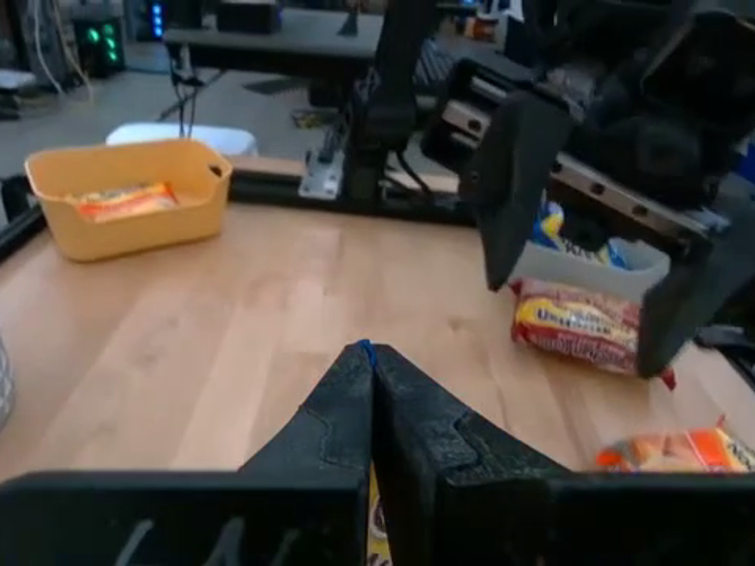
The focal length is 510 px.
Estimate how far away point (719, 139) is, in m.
0.20
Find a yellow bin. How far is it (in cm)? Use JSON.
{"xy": [69, 172], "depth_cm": 58.1}
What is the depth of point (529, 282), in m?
0.51
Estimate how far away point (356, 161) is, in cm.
65.7
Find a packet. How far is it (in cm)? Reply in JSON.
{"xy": [579, 323], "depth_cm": 44.1}
